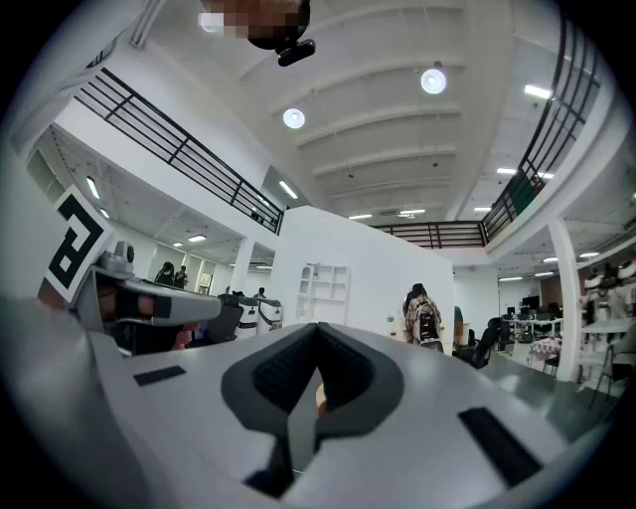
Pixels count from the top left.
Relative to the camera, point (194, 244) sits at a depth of 4911 millimeters.
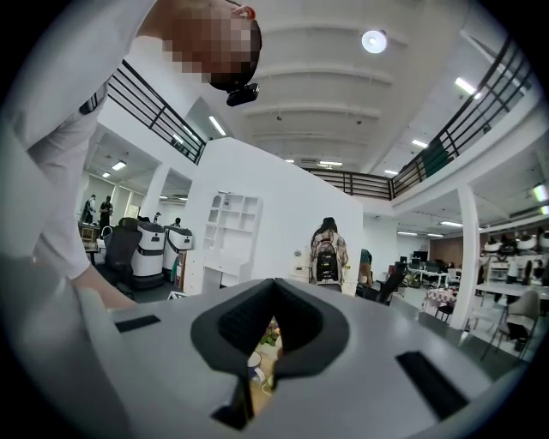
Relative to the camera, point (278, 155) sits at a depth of 7181 millimeters.
